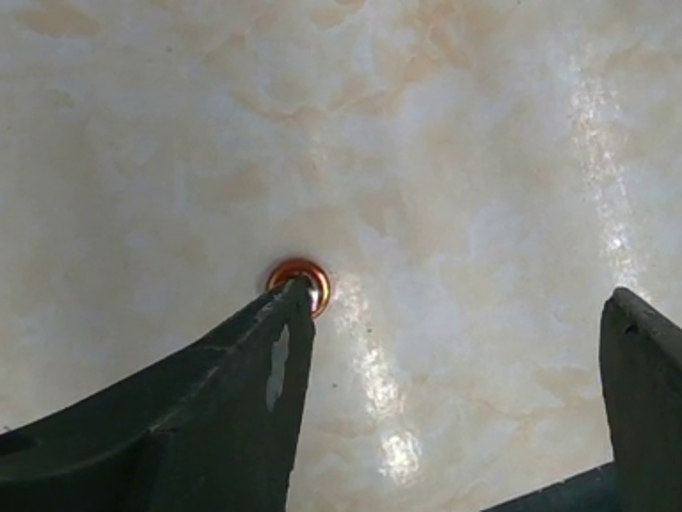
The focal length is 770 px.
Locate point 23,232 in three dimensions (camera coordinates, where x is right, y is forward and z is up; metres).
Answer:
(-0.120, 0.313, 0.010)

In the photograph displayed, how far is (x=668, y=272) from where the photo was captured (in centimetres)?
33.8

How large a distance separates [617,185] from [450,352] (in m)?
0.10

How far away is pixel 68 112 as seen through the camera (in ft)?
1.01

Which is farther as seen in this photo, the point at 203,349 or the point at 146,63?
the point at 146,63

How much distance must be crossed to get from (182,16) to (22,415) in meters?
0.17

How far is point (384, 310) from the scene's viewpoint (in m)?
0.33

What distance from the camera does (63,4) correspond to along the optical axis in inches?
11.86

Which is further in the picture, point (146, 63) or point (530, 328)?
point (530, 328)

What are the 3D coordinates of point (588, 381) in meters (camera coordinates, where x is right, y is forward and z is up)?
(0.113, 0.343, -0.057)

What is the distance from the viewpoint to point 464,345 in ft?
1.10

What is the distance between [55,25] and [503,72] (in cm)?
17.7

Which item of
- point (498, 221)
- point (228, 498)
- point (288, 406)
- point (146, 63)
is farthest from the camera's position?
point (498, 221)

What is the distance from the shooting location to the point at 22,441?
8.0cm

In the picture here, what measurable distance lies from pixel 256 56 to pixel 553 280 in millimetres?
158

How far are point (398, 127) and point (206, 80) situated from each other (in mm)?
79

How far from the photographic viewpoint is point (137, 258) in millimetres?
318

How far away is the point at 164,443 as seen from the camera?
0.262ft

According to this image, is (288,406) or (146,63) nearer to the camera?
(288,406)

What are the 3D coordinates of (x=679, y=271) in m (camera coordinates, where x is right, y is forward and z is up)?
(0.156, 0.338, -0.007)

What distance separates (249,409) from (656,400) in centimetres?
5.5

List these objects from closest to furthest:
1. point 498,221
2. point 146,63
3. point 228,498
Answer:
1. point 228,498
2. point 146,63
3. point 498,221

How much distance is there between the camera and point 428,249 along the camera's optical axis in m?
0.33
